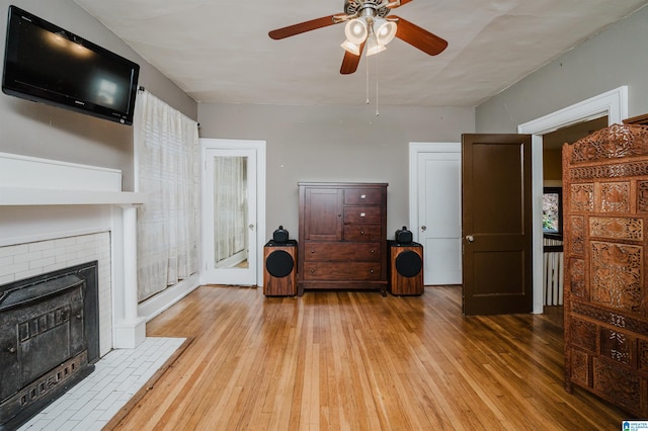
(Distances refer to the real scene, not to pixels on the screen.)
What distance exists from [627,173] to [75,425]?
10.8 ft

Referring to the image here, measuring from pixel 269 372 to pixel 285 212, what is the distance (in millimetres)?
2400

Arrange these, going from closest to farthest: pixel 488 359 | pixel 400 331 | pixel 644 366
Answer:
pixel 644 366, pixel 488 359, pixel 400 331

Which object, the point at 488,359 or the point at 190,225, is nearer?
the point at 488,359

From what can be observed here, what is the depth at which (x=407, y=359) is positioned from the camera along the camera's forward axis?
2203 mm

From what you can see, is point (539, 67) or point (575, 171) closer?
point (575, 171)

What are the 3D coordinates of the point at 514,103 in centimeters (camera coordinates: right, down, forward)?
(224, -132, 337)

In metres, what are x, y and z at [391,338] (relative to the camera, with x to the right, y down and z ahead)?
(0.60, 1.10, 2.56)

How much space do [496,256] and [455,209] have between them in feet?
3.97

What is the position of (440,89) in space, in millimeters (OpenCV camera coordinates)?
(1447, -1559, 3541)

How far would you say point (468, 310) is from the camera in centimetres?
308

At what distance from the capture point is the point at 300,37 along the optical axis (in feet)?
7.88

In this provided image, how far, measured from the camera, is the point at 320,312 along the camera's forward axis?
3180mm

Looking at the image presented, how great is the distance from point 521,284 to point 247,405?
3029 mm

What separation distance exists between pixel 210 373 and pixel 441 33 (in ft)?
10.4

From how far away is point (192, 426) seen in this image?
153cm

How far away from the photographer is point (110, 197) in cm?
201

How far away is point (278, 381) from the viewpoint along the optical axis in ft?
6.30

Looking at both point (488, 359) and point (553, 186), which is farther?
point (553, 186)

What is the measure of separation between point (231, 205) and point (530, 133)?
380 centimetres

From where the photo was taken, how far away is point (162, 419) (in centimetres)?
158

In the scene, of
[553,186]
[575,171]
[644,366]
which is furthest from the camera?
[553,186]

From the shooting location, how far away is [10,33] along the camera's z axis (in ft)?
4.63
